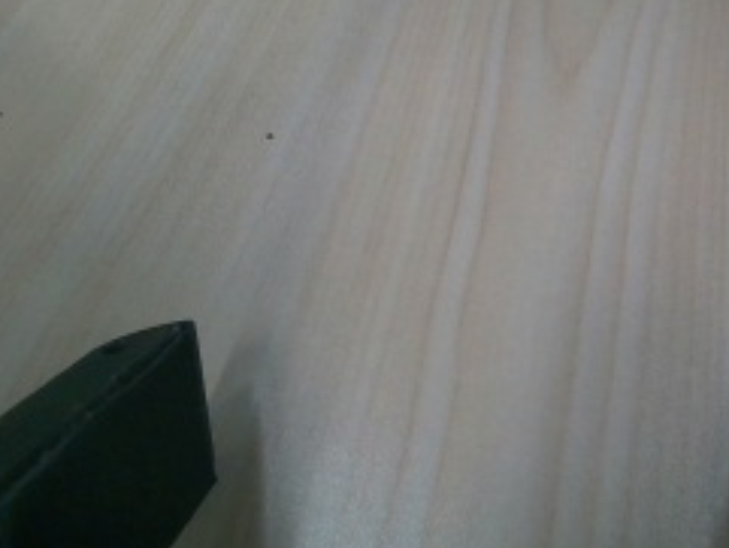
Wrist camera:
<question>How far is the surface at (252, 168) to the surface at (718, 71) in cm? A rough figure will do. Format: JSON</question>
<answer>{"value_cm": 9}</answer>
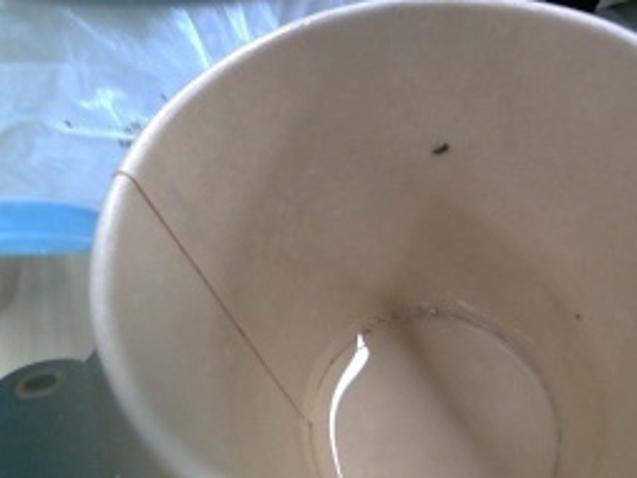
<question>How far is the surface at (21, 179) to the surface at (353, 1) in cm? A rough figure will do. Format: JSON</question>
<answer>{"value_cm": 13}</answer>
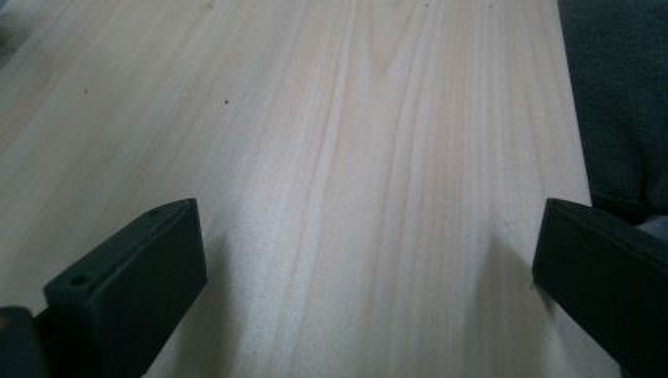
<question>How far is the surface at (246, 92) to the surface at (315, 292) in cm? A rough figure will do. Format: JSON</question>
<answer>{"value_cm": 8}</answer>
